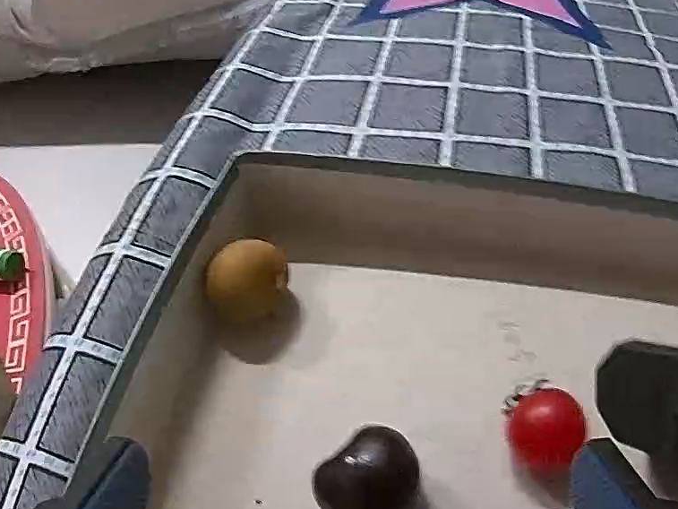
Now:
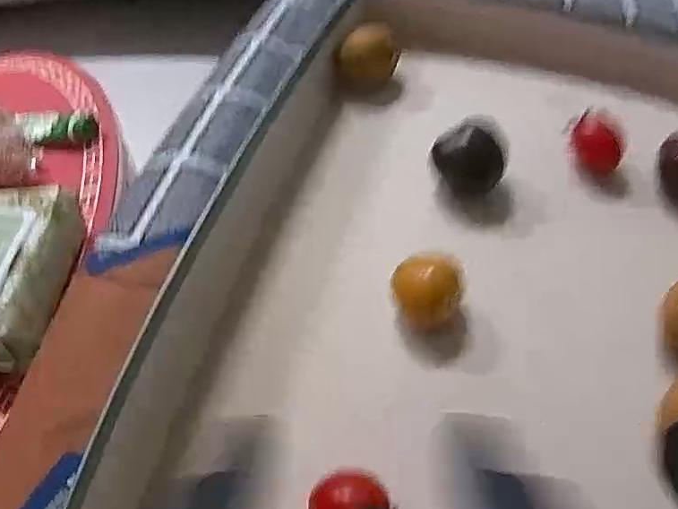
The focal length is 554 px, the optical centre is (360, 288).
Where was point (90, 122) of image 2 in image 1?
[16, 258]
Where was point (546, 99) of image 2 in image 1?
[493, 319]
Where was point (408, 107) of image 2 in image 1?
[299, 359]
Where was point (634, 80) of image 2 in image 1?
[618, 271]
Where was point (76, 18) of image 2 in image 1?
[31, 101]
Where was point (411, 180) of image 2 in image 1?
[299, 494]
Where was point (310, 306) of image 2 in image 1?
out of view
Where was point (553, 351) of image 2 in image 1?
out of view
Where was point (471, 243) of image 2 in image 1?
out of view
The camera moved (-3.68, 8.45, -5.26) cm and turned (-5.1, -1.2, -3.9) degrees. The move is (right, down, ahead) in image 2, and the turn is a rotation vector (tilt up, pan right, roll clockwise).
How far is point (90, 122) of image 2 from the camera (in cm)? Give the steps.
Match in image 1: (16, 258)
Lens distortion: too large to triangulate
Depth ≈ 52.4 cm
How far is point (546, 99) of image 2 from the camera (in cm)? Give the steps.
Match in image 1: (493, 319)
Lens distortion: too large to triangulate
Depth ≈ 22.8 cm
